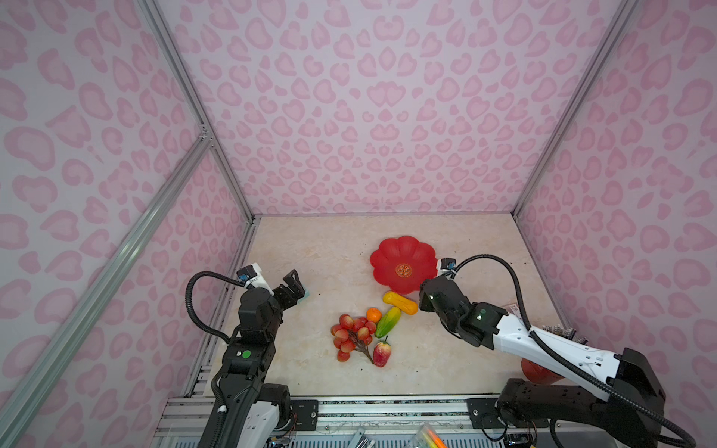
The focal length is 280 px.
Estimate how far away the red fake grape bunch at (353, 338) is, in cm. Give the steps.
Edge pixels: (334, 338), (372, 338)
Actual size ≈ 11.5 cm
Size in the image = 372 - 334 = 38 px
Depth = focal length * actual size / size in the image = 280 * 11.5 / 38 = 84.7 cm
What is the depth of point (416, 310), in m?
0.93
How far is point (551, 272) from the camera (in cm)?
106.3
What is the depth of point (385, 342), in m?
0.84
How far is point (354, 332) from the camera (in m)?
0.85
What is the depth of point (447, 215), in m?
1.24
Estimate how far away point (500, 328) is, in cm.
53.6
